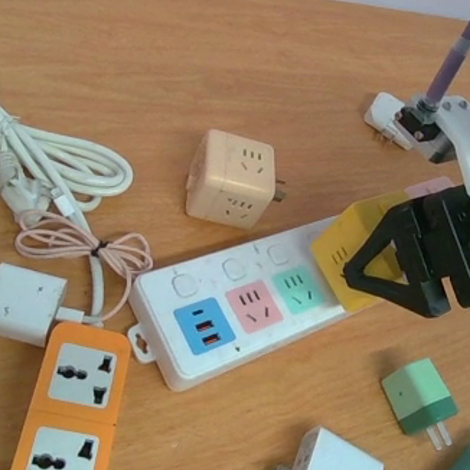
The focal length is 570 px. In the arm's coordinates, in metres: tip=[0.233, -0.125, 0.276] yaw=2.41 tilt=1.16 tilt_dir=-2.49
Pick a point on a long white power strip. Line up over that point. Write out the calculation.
Long white power strip: at (214, 310)
Spot straight below the gripper: below the picture
Gap right in the picture ≈ 0.070 m
Gap up in the picture ≈ 0.154 m
Picture right, in the arm's axes = (cos(yaw), sin(yaw)) = (cos(2.41), sin(2.41)) = (-0.744, 0.668)
Picture up, in the arm's axes = (-sin(yaw), cos(yaw)) = (-0.668, -0.744)
Move = gap right · picture right + gap up · picture up = 0.070 · (-0.744, 0.668) + 0.154 · (-0.668, -0.744) = (-0.155, -0.068) m
Goal = tip + move = (0.233, -0.125) + (-0.155, -0.068) = (0.078, -0.193) m
Length of the move = √((-0.155)² + (-0.068)²) = 0.169 m
Lined up before moving (within 0.02 m)? 0.169 ≥ 0.02, so no
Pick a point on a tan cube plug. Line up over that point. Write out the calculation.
Tan cube plug: at (232, 188)
Spot straight below the gripper: below the picture
Gap right in the picture ≈ 0.071 m
Gap up in the picture ≈ 0.245 m
Picture right, in the arm's axes = (cos(yaw), sin(yaw)) = (cos(2.41), sin(2.41)) = (-0.744, 0.668)
Picture up, in the arm's axes = (-sin(yaw), cos(yaw)) = (-0.668, -0.744)
Move = gap right · picture right + gap up · picture up = 0.071 · (-0.744, 0.668) + 0.245 · (-0.668, -0.744) = (-0.216, -0.135) m
Goal = tip + move = (0.233, -0.125) + (-0.216, -0.135) = (0.017, -0.260) m
Length of the move = √((-0.216)² + (-0.135)²) = 0.255 m
Lined up before moving (within 0.02 m)? 0.255 ≥ 0.02, so no
